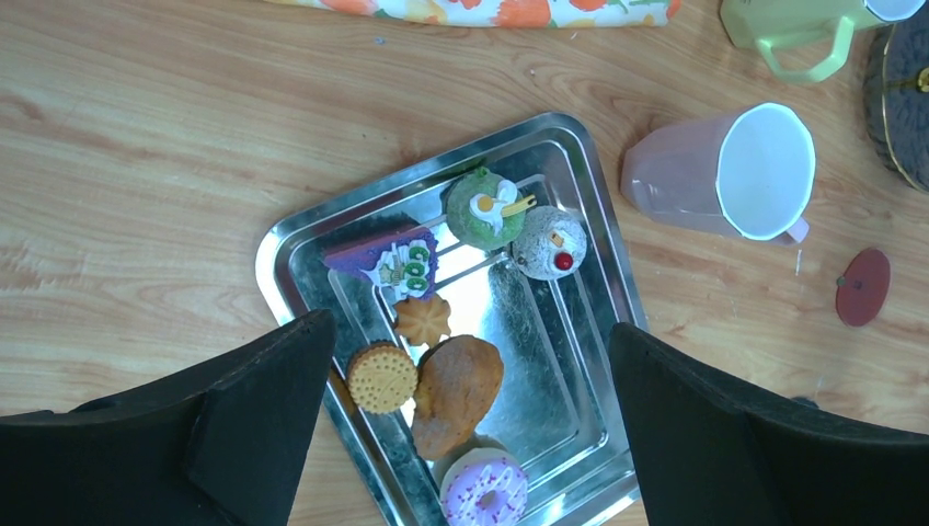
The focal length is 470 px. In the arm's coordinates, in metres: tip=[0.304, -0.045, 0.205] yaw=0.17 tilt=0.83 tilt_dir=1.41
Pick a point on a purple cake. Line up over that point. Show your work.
Purple cake: pixel (394, 260)
Going straight down, the gripper lands at: (389, 272)
Gap right in the picture ~ 0.002 m
Gap up in the picture ~ 0.008 m
Picture right, in the arm's axes = (cos(yaw), sin(yaw)) = (cos(0.17), sin(0.17)) = (0.986, 0.169)
Picture up, in the arm's axes = (-sin(yaw), cos(yaw)) = (-0.169, 0.986)
Move = gap right * picture right + gap up * picture up = 0.002 * (0.986, 0.169) + 0.008 * (-0.169, 0.986) = (0.001, 0.008) m
Target = tip + move = (0.304, -0.045) + (0.001, 0.008) = (0.305, -0.037) m
Distance to move = sqrt(0.001**2 + 0.008**2) = 0.008 m
Lined up already (within 0.02 m)? 0.008 < 0.02, so yes
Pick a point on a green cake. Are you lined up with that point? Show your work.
Green cake: pixel (485, 205)
Going straight down, the gripper lands at: (389, 272)
Gap right in the picture ~ 0.062 m
Gap up in the picture ~ 0.043 m
Picture right, in the arm's axes = (cos(yaw), sin(yaw)) = (cos(0.17), sin(0.17)) = (0.986, 0.169)
Picture up, in the arm's axes = (-sin(yaw), cos(yaw)) = (-0.169, 0.986)
Move = gap right * picture right + gap up * picture up = 0.062 * (0.986, 0.169) + 0.043 * (-0.169, 0.986) = (0.054, 0.053) m
Target = tip + move = (0.304, -0.045) + (0.054, 0.053) = (0.358, 0.008) m
Distance to move = sqrt(0.054**2 + 0.053**2) = 0.076 m
Lined up (within 0.02 m)? 0.076 >= 0.02, so no
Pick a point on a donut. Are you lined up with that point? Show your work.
Donut: pixel (485, 482)
Going straight down, the gripper lands at: (389, 272)
Gap right in the picture ~ 0.073 m
Gap up in the picture ~ -0.160 m
Picture right, in the arm's axes = (cos(yaw), sin(yaw)) = (cos(0.17), sin(0.17)) = (0.986, 0.169)
Picture up, in the arm's axes = (-sin(yaw), cos(yaw)) = (-0.169, 0.986)
Move = gap right * picture right + gap up * picture up = 0.073 * (0.986, 0.169) + (-0.160) * (-0.169, 0.986) = (0.099, -0.145) m
Target = tip + move = (0.304, -0.045) + (0.099, -0.145) = (0.403, -0.190) m
Distance to move = sqrt(0.099**2 + (-0.145)**2) = 0.176 m
Lined up (within 0.02 m)? 0.176 >= 0.02, so no
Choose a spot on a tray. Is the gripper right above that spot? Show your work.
Tray: pixel (547, 320)
Going straight down, the gripper lands at: (389, 272)
Gap right in the picture ~ 0.132 m
Gap up in the picture ~ -0.045 m
Picture right, in the arm's axes = (cos(yaw), sin(yaw)) = (cos(0.17), sin(0.17)) = (0.986, 0.169)
Picture up, in the arm's axes = (-sin(yaw), cos(yaw)) = (-0.169, 0.986)
Move = gap right * picture right + gap up * picture up = 0.132 * (0.986, 0.169) + (-0.045) * (-0.169, 0.986) = (0.138, -0.022) m
Target = tip + move = (0.304, -0.045) + (0.138, -0.022) = (0.442, -0.067) m
Distance to move = sqrt(0.138**2 + (-0.022)**2) = 0.140 m
Lined up (within 0.02 m)? 0.140 >= 0.02, so no
